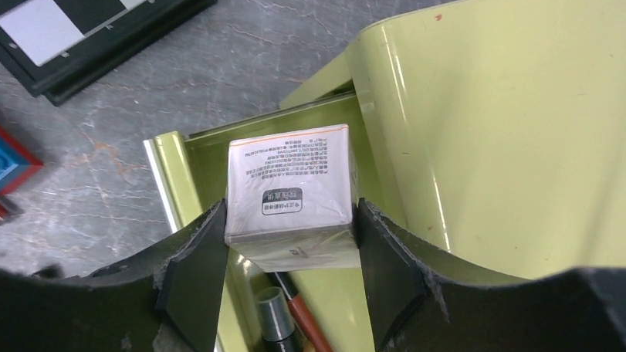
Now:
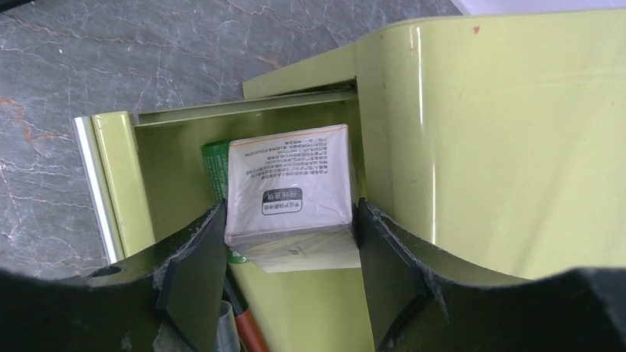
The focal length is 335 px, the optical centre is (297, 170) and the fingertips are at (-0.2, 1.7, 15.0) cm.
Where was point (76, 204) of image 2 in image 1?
[157, 220]
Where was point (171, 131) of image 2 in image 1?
[217, 147]
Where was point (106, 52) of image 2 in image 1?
[168, 97]
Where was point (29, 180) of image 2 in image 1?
[123, 203]
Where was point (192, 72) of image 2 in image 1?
[236, 101]
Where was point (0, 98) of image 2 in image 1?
[99, 144]
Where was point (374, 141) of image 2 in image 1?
[376, 138]
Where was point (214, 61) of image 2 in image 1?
[252, 89]
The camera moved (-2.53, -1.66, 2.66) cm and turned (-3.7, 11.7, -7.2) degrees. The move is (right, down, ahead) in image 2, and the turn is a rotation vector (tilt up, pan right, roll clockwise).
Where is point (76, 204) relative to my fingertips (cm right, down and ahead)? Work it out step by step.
Match in image 1: (157, 220)
Lens distortion: small
Without the rotation = (157, 220) rotated by (3.7, -11.7, 7.2) degrees = (65, 178)
Parallax in y = 178 - 204 = -26 px
Pixels from centre = 178 - 170 = 8 px
Depth = (focal length * move down - pixels from centre * move ahead) / parallax = (335 * (-1.66) - 8 * 2.66) / (-26) = (-556.1 - 21.28) / (-26) = -577.38 / (-26) = 22.2 cm
Right of the camera: about -14.8 cm
Down from the camera: about 2.3 cm
Offset = (right, down, depth) - fingertips = (-14.8, 2.3, 22.2) - (-0.2, 1.7, 15.0) = (-14.6, 0.6, 7.2) cm
If I closed now, would that point be between the fingertips? no
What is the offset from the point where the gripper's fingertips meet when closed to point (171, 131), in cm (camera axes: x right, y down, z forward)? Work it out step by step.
Match in image 1: (217, 147)
Lens distortion: small
Without the rotation = (217, 147) rotated by (3.7, -11.7, 7.2) degrees = (144, 107)
Parallax in x = 144 - 171 = -27 px
Pixels from centre = 144 - 297 = -153 px
Depth = (focal length * move right - pixels from centre * move ahead) / parallax = (335 * (-2.53) - (-153) * 2.66) / (-27) = (-847.55 - (-406.98)) / (-27) = -440.57 / (-27) = 16.3 cm
Right of the camera = (x - centre x) * depth / focal length = (171 - 297) * 16.3 / 335 = -6.1 cm
Down from the camera = (y - centre y) * depth / focal length = (131 - 170) * 16.3 / 335 = -1.9 cm
Offset = (right, down, depth) - fingertips = (-6.1, -1.9, 16.3) - (-0.2, 1.7, 15.0) = (-5.9, -3.6, 1.3) cm
If I closed now, would that point be between the fingertips? no
